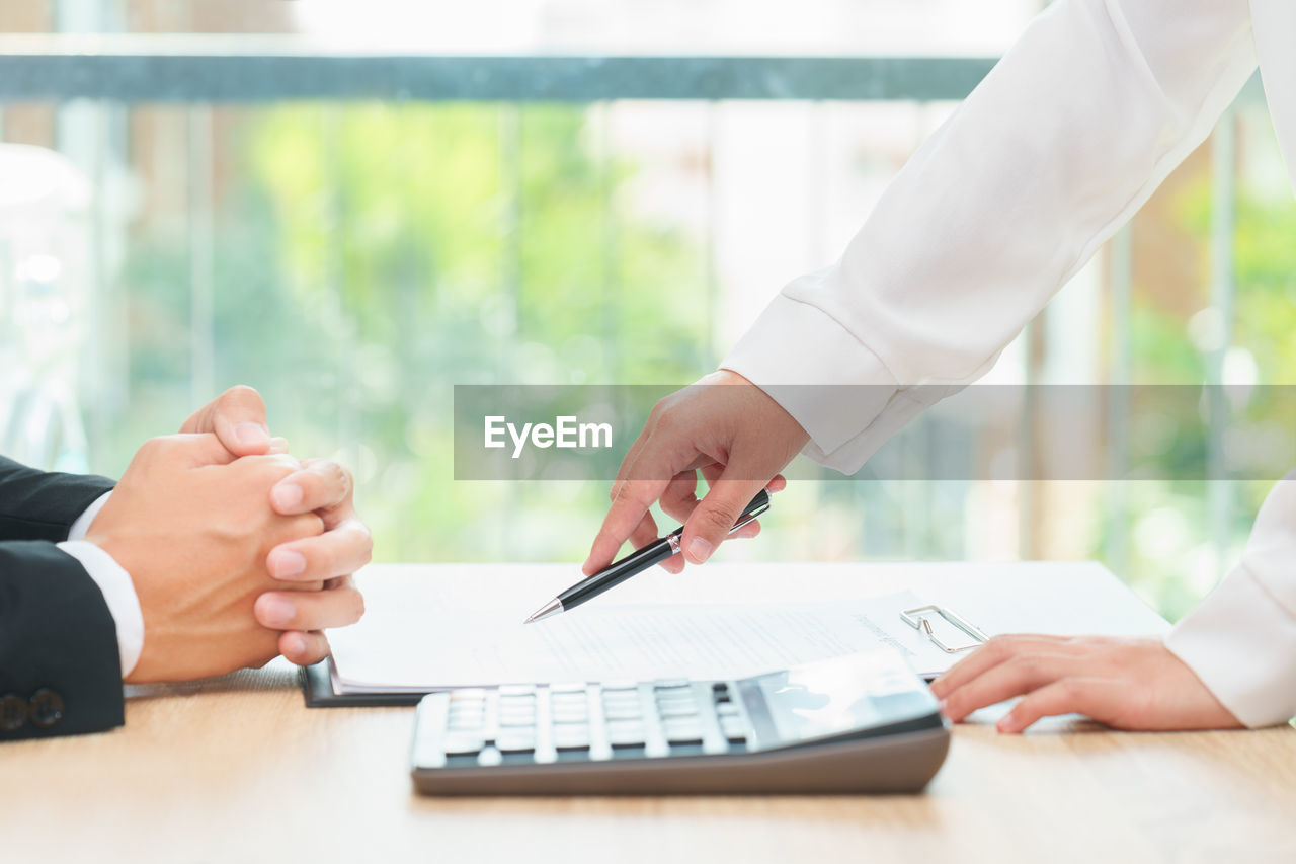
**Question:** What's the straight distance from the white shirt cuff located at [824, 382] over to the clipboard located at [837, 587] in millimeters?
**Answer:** 109

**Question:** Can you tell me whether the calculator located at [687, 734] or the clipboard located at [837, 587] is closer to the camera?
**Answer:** calculator

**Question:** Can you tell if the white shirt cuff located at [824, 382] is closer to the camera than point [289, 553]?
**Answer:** no

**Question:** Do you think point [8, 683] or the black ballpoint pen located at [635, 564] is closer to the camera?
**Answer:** point [8, 683]

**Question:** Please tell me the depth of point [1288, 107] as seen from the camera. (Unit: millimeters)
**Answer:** 715

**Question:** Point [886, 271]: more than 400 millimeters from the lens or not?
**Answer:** yes

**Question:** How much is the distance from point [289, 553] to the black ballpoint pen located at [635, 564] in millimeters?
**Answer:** 148

